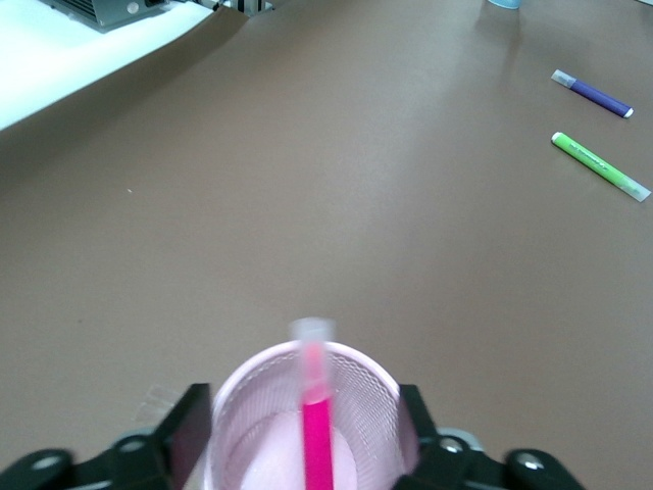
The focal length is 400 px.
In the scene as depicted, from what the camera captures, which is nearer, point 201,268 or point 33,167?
point 201,268

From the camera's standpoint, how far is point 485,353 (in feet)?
0.99

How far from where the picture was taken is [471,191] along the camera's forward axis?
16.67 inches

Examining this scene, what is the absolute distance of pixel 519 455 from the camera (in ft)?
0.34

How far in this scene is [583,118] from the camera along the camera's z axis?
0.57 m

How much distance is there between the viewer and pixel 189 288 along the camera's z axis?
29.5cm

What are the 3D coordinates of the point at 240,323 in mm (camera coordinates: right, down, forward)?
(-64, 53, 284)

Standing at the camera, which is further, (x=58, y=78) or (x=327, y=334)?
(x=58, y=78)

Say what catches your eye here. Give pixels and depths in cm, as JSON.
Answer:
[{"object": "pink cup", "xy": [362, 384], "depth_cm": 19.4}, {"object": "pink marker", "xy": [318, 434], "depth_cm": 17.1}]

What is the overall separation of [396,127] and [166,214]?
285 millimetres

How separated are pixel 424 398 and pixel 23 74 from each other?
492 mm

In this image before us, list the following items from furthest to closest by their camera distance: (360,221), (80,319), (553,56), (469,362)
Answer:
(553,56) > (360,221) > (469,362) > (80,319)

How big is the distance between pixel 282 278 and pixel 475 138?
12.74 inches

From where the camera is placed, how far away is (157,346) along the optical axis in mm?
264

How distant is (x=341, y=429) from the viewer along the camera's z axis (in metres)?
0.23

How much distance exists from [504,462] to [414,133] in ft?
1.37

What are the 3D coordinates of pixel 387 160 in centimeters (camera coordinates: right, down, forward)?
(6.2, -9.6, 43.0)

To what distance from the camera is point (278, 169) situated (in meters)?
0.39
